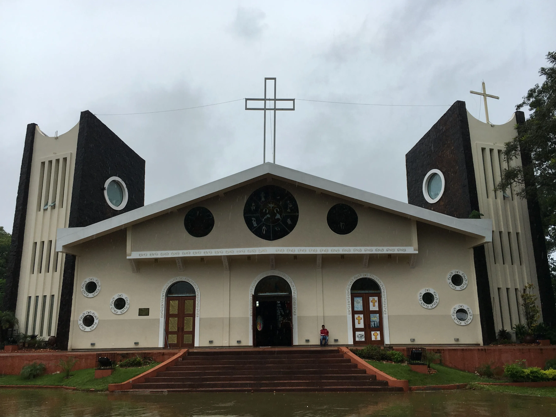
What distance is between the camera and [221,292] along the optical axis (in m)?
17.9

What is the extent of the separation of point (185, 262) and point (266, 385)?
275 inches

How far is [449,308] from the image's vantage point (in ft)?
57.6

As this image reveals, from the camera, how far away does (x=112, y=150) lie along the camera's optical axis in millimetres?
22984

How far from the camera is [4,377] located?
1471cm

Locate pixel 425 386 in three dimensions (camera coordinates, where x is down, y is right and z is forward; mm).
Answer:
(4427, 3657, 12219)

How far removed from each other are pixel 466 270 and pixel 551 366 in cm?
441

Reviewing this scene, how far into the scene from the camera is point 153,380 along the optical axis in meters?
13.0

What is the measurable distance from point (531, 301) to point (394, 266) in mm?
4966

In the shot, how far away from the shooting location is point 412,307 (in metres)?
17.6

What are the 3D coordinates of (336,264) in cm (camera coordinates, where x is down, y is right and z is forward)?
(206, 215, 1806)

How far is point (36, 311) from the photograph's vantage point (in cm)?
1975

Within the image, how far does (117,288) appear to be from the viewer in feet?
59.2

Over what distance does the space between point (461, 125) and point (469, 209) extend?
138 inches

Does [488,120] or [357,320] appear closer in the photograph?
[357,320]

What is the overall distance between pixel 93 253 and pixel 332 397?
37.0 ft

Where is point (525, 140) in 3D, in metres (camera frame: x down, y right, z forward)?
(-2.44, 8.86, 17.61)

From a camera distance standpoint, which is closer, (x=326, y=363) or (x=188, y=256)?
(x=326, y=363)

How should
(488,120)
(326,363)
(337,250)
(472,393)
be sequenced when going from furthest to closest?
(488,120), (337,250), (326,363), (472,393)

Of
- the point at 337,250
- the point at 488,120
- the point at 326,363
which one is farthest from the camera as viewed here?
the point at 488,120

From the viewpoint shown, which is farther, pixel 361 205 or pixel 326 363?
pixel 361 205

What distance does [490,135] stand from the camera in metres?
20.3

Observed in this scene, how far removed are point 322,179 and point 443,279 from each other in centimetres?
575
